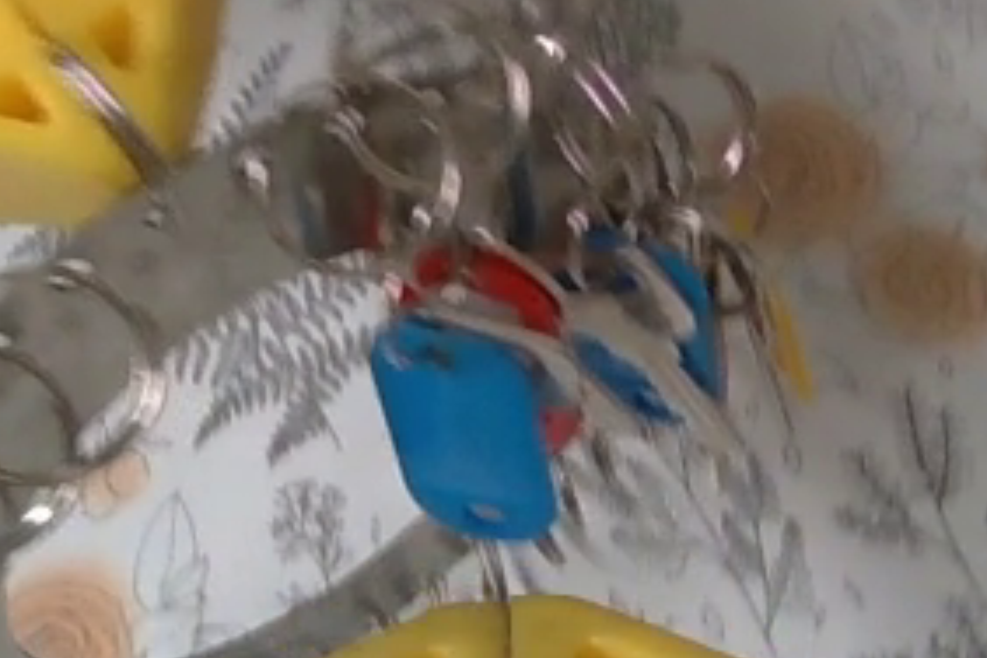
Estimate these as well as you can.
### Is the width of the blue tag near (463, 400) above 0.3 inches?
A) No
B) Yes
B)

